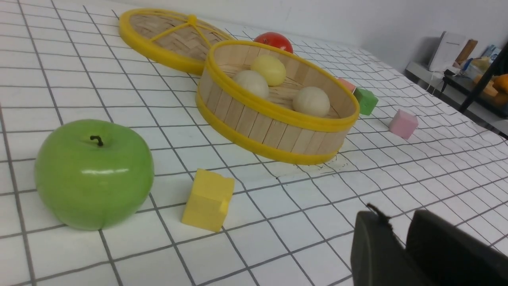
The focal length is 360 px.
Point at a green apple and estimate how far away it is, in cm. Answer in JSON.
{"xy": [94, 161], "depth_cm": 23.5}
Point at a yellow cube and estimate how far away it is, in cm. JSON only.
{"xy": [205, 211], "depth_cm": 29.7}
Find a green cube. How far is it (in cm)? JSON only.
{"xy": [366, 97], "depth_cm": 63.4}
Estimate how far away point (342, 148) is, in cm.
52.1
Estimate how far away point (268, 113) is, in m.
0.396
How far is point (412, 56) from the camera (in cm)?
139.5
